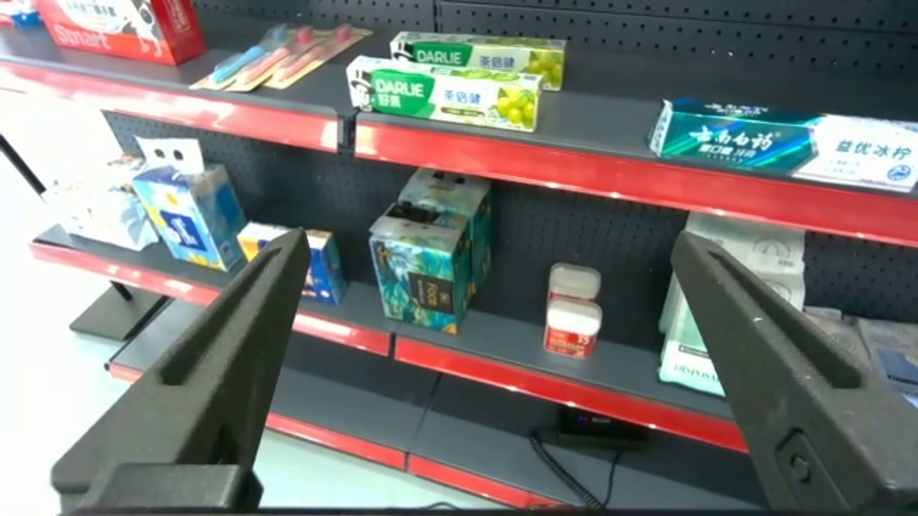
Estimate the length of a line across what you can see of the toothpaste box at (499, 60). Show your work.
Real size ≈ 21.5 cm
Opposite edges: (391, 53), (564, 65)
Size in pixels = sqrt((564 - 391)^2 + (65 - 53)^2) = 173 px
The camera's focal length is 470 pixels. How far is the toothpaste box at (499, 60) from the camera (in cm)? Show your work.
Depth = focal length * real size / size in pixels = 470 * 21.5 / 173 = 58.4 cm
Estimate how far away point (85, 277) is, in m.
1.41
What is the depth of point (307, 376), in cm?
108.6
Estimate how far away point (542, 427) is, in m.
1.02
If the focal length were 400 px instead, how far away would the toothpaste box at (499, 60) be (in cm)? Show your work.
Depth = focal length * real size / size in pixels = 400 * 21.5 / 173 = 49.7 cm
